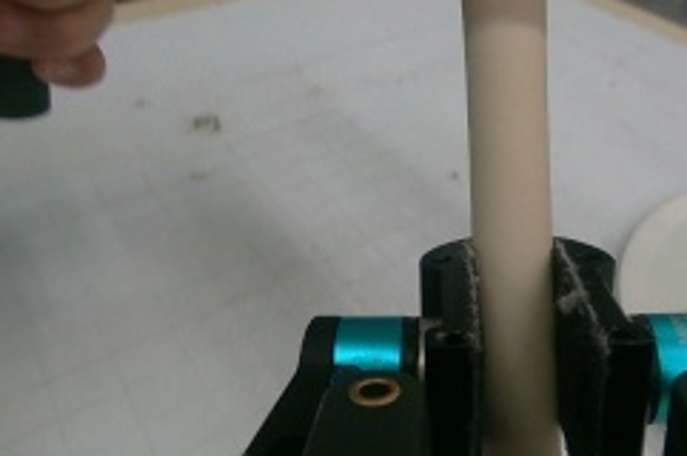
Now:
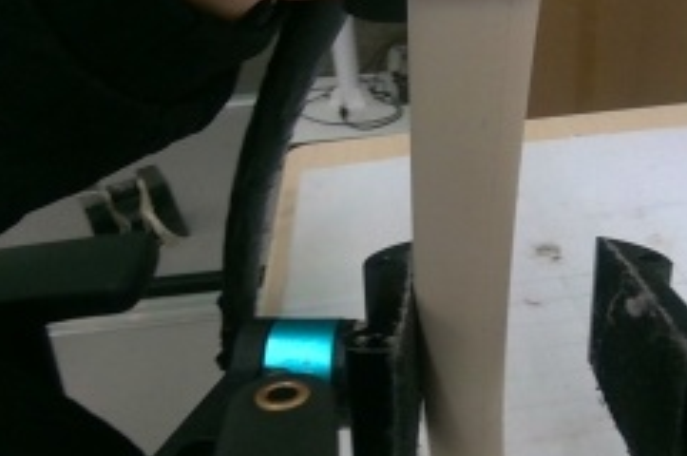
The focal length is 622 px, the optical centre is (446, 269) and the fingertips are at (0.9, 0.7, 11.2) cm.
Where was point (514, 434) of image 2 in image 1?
[207, 303]
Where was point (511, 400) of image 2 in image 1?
[197, 271]
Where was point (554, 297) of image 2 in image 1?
[221, 166]
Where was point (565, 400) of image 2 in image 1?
[250, 260]
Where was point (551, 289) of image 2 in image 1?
[217, 158]
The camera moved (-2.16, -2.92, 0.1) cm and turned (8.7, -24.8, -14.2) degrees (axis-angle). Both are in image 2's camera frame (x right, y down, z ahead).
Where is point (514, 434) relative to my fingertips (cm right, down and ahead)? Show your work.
Match in image 1: (207, 303)
Lens distortion: small
Without the rotation = (207, 303) rotated by (-8.7, 24.8, 14.2) degrees = (471, 370)
Shift in y = 370 - 434 = -64 px
Pixels from centre = 370 - 269 = 101 px
Depth = (focal length * move down - pixels from centre * move ahead) / shift = (622 * (-2.92) - 101 * 0.1) / (-64) = (-1816.24 - 10.1) / (-64) = -1826.34 / (-64) = 28.5 cm
Right of the camera = (x - centre x) * depth / focal length = (514 - 446) * 28.5 / 622 = 3.1 cm
Down from the camera = (y - centre y) * depth / focal length = (434 - 269) * 28.5 / 622 = 7.6 cm
From the fingertips = (right, down, depth) - fingertips = (3.1, 7.6, 28.5) - (0.9, 0.7, 11.2) = (2.2, 6.9, 17.3) cm
Between the fingers? no
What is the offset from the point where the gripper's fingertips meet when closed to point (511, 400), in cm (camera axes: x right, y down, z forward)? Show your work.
Match in image 1: (197, 271)
Lens distortion: small
Without the rotation = (197, 271) rotated by (-8.7, 24.8, 14.2) degrees = (471, 338)
Shift in y = 338 - 400 = -62 px
Pixels from centre = 338 - 269 = 69 px
Depth = (focal length * move down - pixels from centre * move ahead) / shift = (622 * (-2.92) - 69 * 0.1) / (-62) = (-1816.24 - 6.9) / (-62) = -1823.14 / (-62) = 29.4 cm
Right of the camera = (x - centre x) * depth / focal length = (511 - 446) * 29.4 / 622 = 3.1 cm
Down from the camera = (y - centre y) * depth / focal length = (400 - 269) * 29.4 / 622 = 6.2 cm
From the fingertips = (right, down, depth) - fingertips = (3.1, 6.2, 29.4) - (0.9, 0.7, 11.2) = (2.2, 5.5, 18.2) cm
Between the fingers? no
